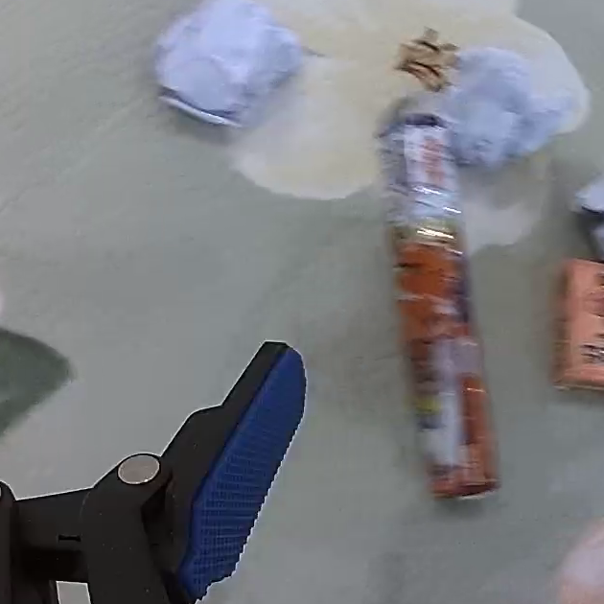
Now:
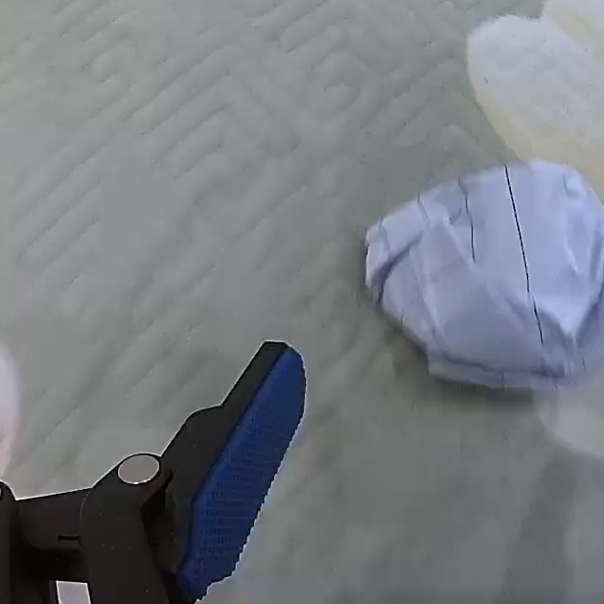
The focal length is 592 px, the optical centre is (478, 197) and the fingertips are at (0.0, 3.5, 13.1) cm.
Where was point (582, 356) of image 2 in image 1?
[254, 108]
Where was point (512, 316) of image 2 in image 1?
[208, 66]
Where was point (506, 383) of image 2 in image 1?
[206, 119]
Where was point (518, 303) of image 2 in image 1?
[212, 60]
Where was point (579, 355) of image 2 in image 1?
[250, 106]
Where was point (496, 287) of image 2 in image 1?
[201, 50]
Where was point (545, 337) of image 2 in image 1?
[227, 86]
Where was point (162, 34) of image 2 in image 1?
out of view
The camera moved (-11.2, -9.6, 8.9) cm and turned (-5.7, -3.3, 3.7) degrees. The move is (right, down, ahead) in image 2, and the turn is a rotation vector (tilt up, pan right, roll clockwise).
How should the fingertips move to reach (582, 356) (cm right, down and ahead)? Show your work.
Match in image 1: (254, 108)
Lens distortion: too large to triangulate
Depth ~ 14.2 cm
Right of the camera = (x - centre x) * depth / focal length = (582 - 478) * 14.2 / 592 = 2.5 cm
Down from the camera = (y - centre y) * depth / focal length = (356 - 197) * 14.2 / 592 = 3.8 cm
Offset = (right, down, depth) - fingertips = (2.5, 3.8, 14.2) - (0.0, 3.5, 13.1) = (2.5, 0.3, 1.1) cm
Between the fingers? maybe
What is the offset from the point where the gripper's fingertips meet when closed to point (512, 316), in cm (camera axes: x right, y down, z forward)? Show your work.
Match in image 1: (208, 66)
Lens distortion: large, but it has little effect on this depth
With the camera's turn undone = (208, 66) rotated by (5.7, 3.3, -3.7) degrees = (232, 24)
Parallax in y = 24 - 316 = -292 px
Pixels from centre = 24 - 197 = -173 px
Depth = (focal length * move down - pixels from centre * move ahead) / parallax = (592 * (-9.6) - (-173) * 8.9) / (-292) = (-5683.2 - (-1539.7)) / (-292) = -4143.5 / (-292) = 14.2 cm
Right of the camera = (x - centre x) * depth / focal length = (512 - 478) * 14.2 / 592 = 0.8 cm
Down from the camera = (y - centre y) * depth / focal length = (316 - 197) * 14.2 / 592 = 2.9 cm
Offset = (right, down, depth) - fingertips = (0.8, 2.9, 14.2) - (0.0, 3.5, 13.1) = (0.8, -0.6, 1.1) cm
Between the fingers? maybe
